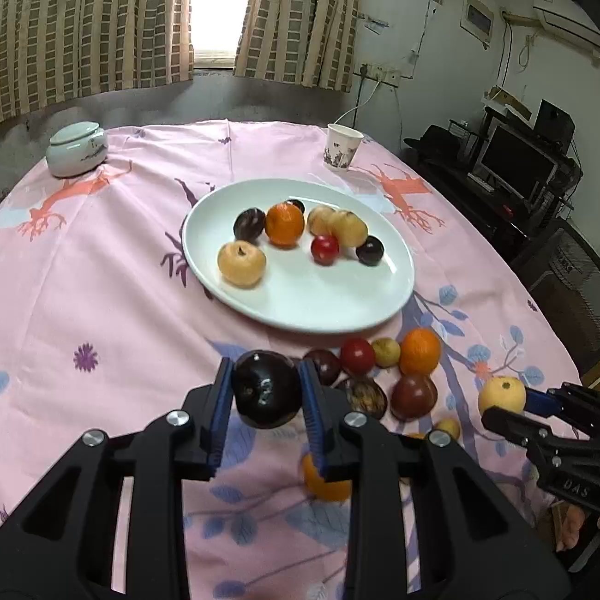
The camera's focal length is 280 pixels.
For a 50 millimeters opening, is the small red fruit at 325,246 narrow enough? Answer in JSON.
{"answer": true}
how far is the tan-orange round fruit at 420,346 from the paper cup at 343,140 in real life
[millimetres] Roughly is fine. Answer in JSON.
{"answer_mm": 405}
Estimate the distance from the camera to the white plate. [millimetres] Roughly is fine. Answer in JSON.
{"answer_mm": 276}
Compute the depth of the paper cup in camera coordinates. [millimetres] Roughly is fine. Answer in JSON.
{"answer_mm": 452}
